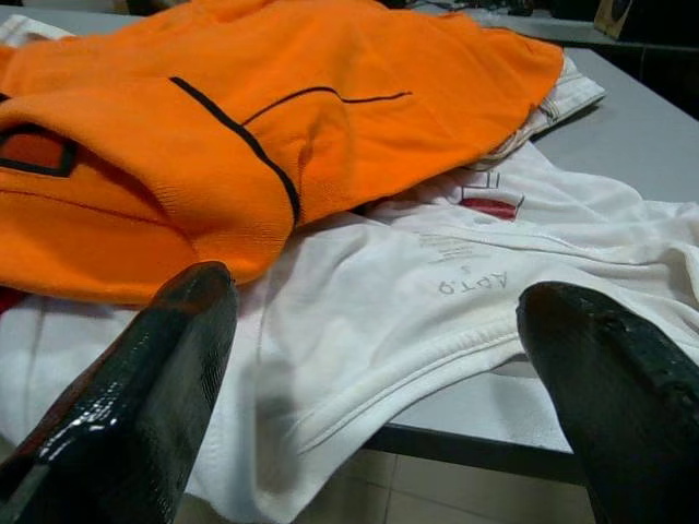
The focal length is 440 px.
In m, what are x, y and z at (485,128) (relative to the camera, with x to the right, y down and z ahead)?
(0.083, -0.079, 0.267)

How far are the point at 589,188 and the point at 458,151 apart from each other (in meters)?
0.073

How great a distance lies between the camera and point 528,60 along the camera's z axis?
33.5 centimetres

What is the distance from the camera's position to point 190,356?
73 mm

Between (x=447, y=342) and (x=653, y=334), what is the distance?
7.8 centimetres

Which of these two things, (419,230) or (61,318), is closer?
(61,318)

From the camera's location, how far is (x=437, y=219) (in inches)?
8.19

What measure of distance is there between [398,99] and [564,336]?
0.194 meters

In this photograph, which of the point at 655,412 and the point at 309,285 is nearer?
the point at 655,412

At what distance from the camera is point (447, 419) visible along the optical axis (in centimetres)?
13.2

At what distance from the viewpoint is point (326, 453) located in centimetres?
12.4

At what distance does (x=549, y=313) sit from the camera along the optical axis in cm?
9.0

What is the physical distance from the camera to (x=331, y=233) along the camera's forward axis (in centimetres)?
18.8

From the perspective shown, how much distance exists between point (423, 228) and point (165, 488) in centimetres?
15.5

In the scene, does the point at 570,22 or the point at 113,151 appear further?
the point at 570,22

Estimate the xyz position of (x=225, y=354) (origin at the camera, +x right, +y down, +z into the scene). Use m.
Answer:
(-0.027, 0.021, 0.096)

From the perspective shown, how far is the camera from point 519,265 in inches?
6.94

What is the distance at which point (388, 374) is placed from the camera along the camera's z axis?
13.7 cm

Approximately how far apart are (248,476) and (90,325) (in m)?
0.072

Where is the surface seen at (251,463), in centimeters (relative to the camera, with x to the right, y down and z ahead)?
(-2.7, 5.8, 12.4)

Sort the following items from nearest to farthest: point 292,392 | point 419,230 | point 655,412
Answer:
point 655,412 < point 292,392 < point 419,230

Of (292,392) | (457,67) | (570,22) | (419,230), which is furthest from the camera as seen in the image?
(570,22)

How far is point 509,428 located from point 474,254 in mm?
74
